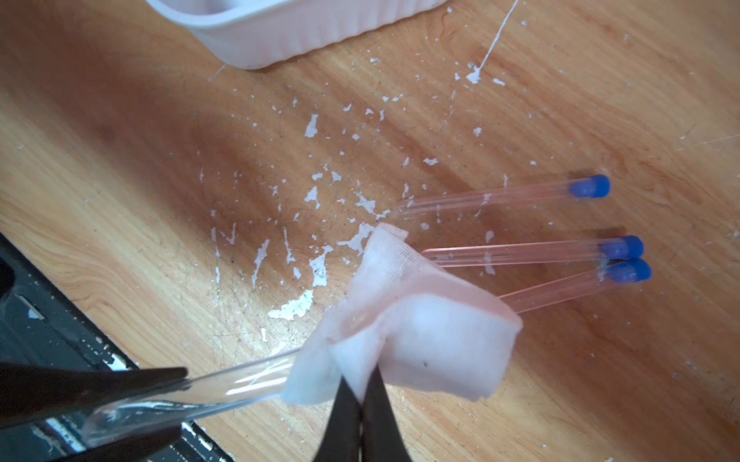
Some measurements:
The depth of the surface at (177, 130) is 22 centimetres.
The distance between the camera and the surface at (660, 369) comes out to 20 centimetres.
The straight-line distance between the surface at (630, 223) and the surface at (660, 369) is 11 centimetres.
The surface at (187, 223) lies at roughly 21 centimetres from the camera.
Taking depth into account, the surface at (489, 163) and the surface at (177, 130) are 26 centimetres apart.
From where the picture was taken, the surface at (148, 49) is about 22 centimetres away.
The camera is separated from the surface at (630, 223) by 21 centimetres.
